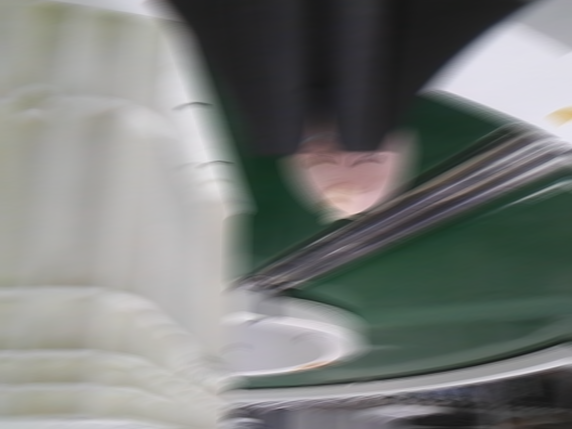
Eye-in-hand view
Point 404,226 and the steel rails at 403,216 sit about 0.033 metres from each other.
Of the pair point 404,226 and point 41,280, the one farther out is point 404,226.
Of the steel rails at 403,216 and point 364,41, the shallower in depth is point 364,41.
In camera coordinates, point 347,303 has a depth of 0.844 metres.
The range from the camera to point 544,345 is 1.064 metres.
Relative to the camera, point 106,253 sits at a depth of 0.231 metres.
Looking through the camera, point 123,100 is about 0.260 metres away.
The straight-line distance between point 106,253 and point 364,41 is 0.177 metres.
